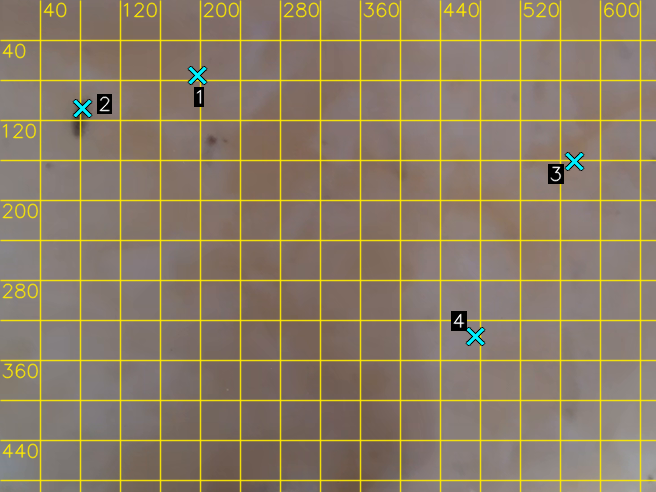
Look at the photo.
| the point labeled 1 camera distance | 9.3 cm |
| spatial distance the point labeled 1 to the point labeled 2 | 1.7 cm |
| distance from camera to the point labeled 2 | 8.9 cm |
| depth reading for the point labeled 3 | 11.3 cm |
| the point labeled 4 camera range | 11.1 cm |
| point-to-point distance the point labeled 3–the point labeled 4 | 3.6 cm |
